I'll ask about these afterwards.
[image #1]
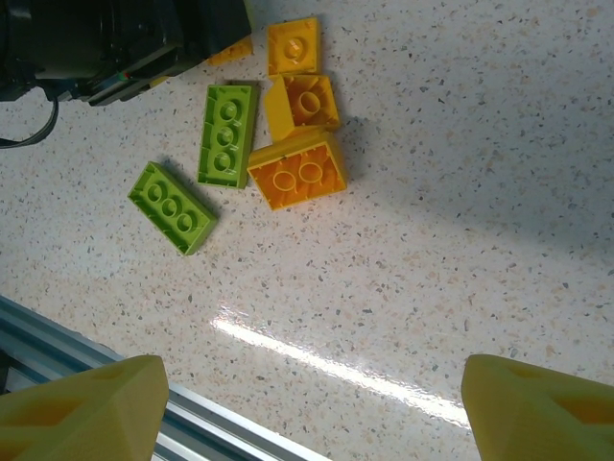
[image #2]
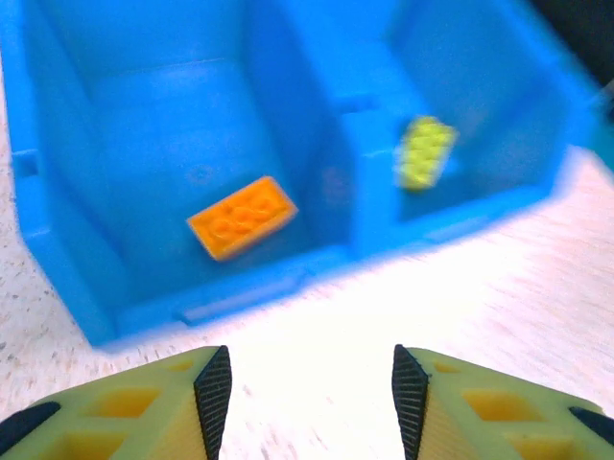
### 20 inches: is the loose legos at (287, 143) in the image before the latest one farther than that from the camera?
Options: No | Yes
No

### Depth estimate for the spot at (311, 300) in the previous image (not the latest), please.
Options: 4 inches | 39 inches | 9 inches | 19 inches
9 inches

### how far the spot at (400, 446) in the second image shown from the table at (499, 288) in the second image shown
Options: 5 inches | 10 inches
5 inches

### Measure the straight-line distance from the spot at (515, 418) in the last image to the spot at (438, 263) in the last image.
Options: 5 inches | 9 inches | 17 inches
9 inches

